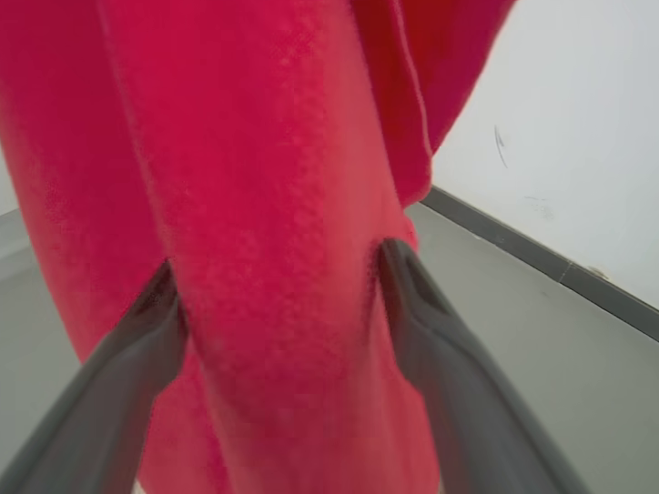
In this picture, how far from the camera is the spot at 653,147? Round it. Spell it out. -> fifty-six centimetres
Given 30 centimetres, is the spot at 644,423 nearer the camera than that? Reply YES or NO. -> NO
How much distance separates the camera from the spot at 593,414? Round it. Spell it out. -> sixty centimetres
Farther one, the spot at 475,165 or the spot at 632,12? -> the spot at 475,165
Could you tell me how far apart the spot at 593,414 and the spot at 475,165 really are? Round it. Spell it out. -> thirty-seven centimetres
